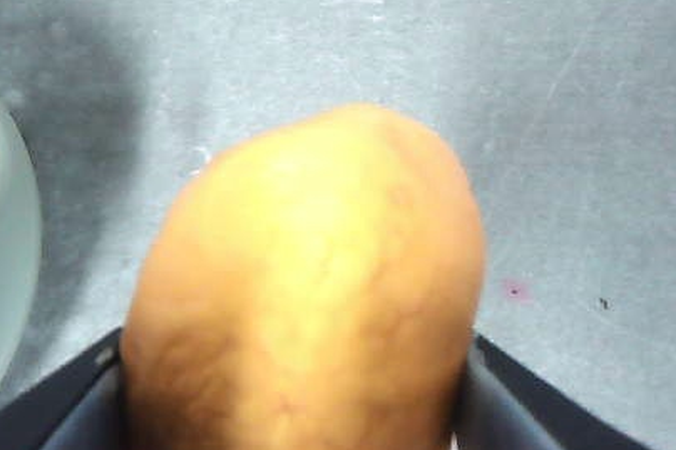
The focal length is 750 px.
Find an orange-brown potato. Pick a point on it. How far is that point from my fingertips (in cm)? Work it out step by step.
Where the fingertips would meet: pixel (292, 347), depth: about 13.4 cm
Orange-brown potato: pixel (305, 322), depth: about 9.6 cm
Forward = object depth - fingertip depth = 9.6 - 13.4 = -3.8 cm
Right of the fingertips: about 0.2 cm
Down from the fingertips: about -1.1 cm
Total distance = sqrt(forward^2 + right^2 + down^2) = sqrt((-3.8)^2 + 0.2^2 + (-1.1)^2) = 4.0 cm
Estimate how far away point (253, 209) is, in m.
0.103
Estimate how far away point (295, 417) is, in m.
0.094
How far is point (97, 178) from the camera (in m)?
0.377
